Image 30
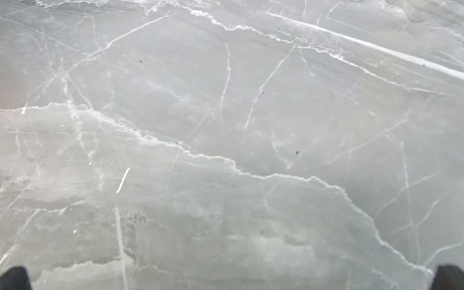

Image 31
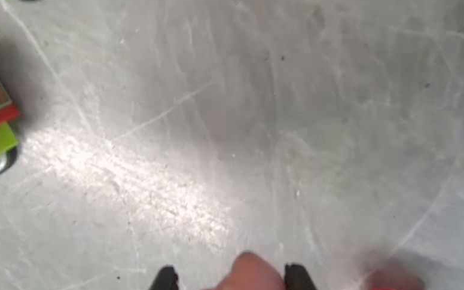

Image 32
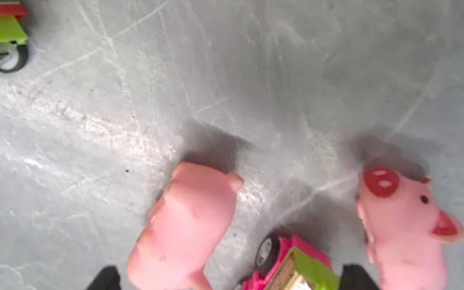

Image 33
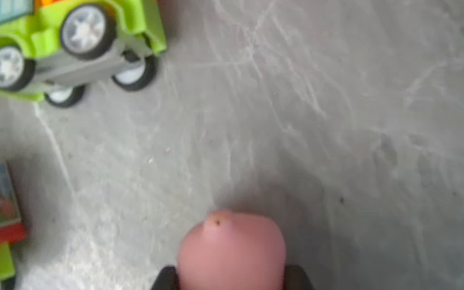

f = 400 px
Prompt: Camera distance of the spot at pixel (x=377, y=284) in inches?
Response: 4.6

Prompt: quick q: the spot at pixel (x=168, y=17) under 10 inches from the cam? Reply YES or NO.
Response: YES

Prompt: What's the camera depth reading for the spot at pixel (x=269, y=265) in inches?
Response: 3.8

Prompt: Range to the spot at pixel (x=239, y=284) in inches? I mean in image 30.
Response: 6.8

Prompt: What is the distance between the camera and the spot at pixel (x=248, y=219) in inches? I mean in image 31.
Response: 6.3

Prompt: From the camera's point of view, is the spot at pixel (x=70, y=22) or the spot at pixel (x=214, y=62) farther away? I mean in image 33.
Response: spot at pixel (x=214, y=62)

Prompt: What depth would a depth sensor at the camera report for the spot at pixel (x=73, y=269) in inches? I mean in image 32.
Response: 7.3

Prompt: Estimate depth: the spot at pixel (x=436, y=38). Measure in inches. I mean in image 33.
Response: 4.4

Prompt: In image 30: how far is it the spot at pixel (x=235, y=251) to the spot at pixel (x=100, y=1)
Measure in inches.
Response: 6.9

